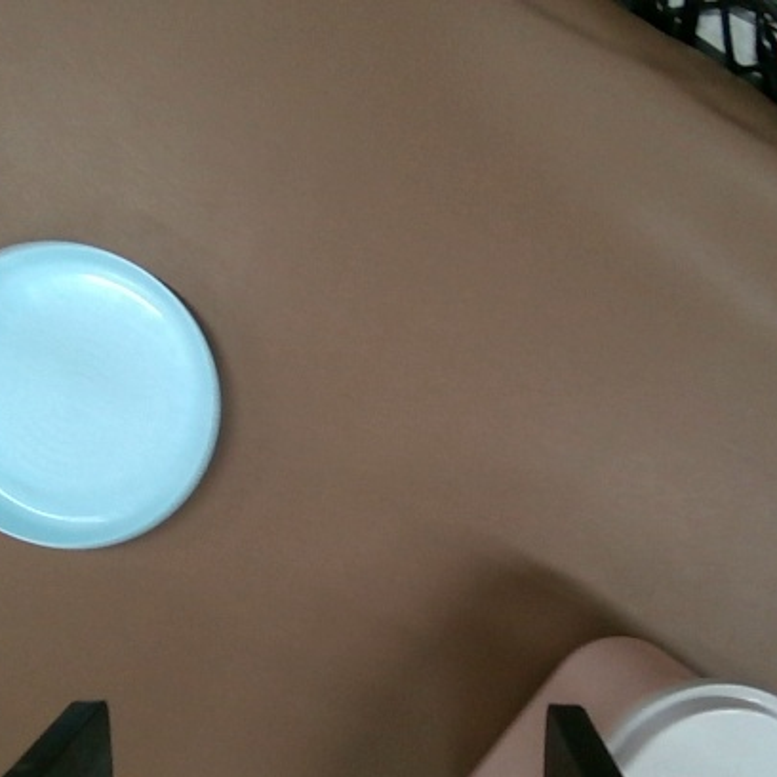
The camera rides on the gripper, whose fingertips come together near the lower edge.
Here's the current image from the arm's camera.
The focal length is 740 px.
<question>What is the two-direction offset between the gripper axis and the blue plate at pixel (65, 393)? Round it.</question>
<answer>Left by 0.18m, up by 0.08m</answer>
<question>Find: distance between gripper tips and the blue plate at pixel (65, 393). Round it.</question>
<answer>Roughly 0.36m</answer>
